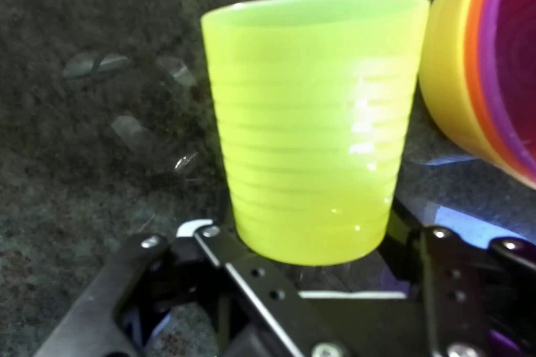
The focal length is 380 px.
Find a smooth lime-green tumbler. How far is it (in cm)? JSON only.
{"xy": [313, 55], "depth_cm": 9.4}
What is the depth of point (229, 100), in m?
0.11
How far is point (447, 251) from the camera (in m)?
0.11
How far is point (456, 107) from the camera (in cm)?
14.8
